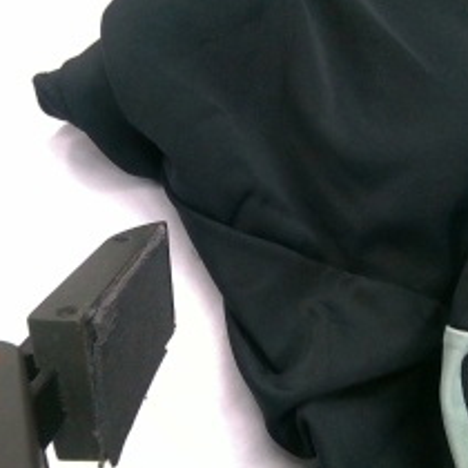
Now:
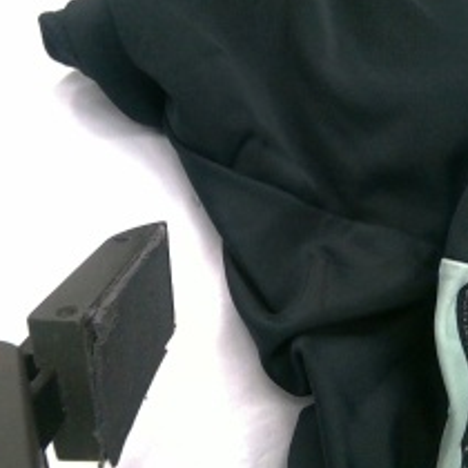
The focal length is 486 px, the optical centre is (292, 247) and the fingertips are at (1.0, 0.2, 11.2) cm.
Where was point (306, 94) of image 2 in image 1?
[303, 147]
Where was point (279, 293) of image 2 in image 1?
[283, 351]
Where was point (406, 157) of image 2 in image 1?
[408, 211]
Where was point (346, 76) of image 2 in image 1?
[346, 132]
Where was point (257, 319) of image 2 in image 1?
[262, 386]
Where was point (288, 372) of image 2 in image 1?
[293, 436]
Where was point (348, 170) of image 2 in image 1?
[349, 224]
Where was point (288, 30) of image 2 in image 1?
[286, 86]
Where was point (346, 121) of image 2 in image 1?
[346, 176]
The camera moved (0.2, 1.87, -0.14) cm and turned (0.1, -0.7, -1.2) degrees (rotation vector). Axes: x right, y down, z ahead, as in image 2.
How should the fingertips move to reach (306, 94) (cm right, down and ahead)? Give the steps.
In image 1: (303, 147)
Lens distortion: small
Corrected for the turn = (303, 147) rotated by (-0.1, 0.7, 1.2) degrees = (311, 148)
Shift in y = 148 - 94 = 54 px
Pixels from centre = 148 - 247 = -99 px
Depth = (focal length * move down - pixels from centre * move ahead) / shift = (486 * 1.87 - (-99) * (-0.14)) / 54 = (908.82 - 13.86) / 54 = 894.96 / 54 = 16.6 cm
Right of the camera = (x - centre x) * depth / focal length = (306 - 292) * 16.6 / 486 = 0.5 cm
Down from the camera = (y - centre y) * depth / focal length = (94 - 247) * 16.6 / 486 = -5.2 cm
Offset = (right, down, depth) - fingertips = (0.5, -5.2, 16.6) - (1.0, 0.2, 11.2) = (-0.5, -5.4, 5.4) cm
Would the fingertips close on that exact spot? no
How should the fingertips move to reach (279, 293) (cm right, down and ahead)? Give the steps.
In image 1: (283, 351)
Lens distortion: small
Corrected for the turn = (283, 351) rotated by (-0.1, 0.7, 1.2) degrees = (287, 352)
Shift in y = 352 - 293 = 59 px
Pixels from centre = 352 - 247 = 105 px
Depth = (focal length * move down - pixels from centre * move ahead) / shift = (486 * 1.87 - 105 * (-0.14)) / 59 = (908.82 - (-14.7)) / 59 = 923.52 / 59 = 15.7 cm
Right of the camera = (x - centre x) * depth / focal length = (279 - 292) * 15.7 / 486 = -0.4 cm
Down from the camera = (y - centre y) * depth / focal length = (293 - 247) * 15.7 / 486 = 1.5 cm
Offset = (right, down, depth) - fingertips = (-0.4, 1.5, 15.7) - (1.0, 0.2, 11.2) = (-1.4, 1.3, 4.5) cm
Would the fingertips close on that exact spot? no
